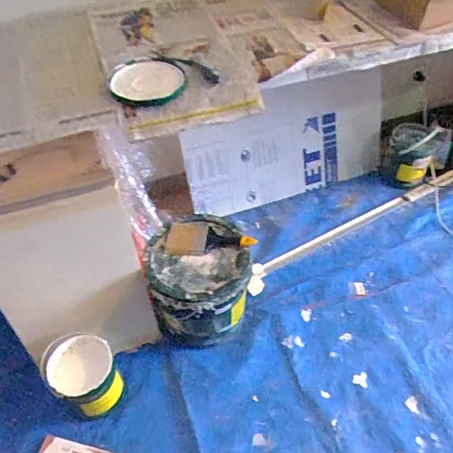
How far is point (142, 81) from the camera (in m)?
0.996
